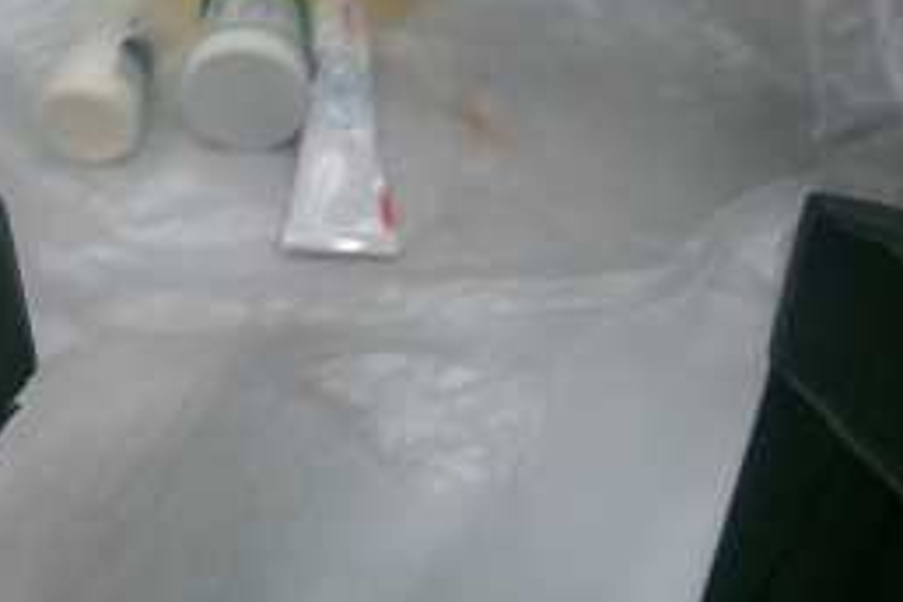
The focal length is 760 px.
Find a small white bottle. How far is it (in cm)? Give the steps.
Pixel: (92, 103)
Endpoints: (58, 63), (150, 86)
Span in the image = √((150 − 58)² + (86 − 63)²) = 95 px
Actual span ≈ 3.0 cm
Depth = focal length × actual span ÷ span in the image = 760 × 3.0 ÷ 95 = 24.0 cm
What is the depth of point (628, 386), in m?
0.210
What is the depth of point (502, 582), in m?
0.171
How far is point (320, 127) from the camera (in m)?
0.256
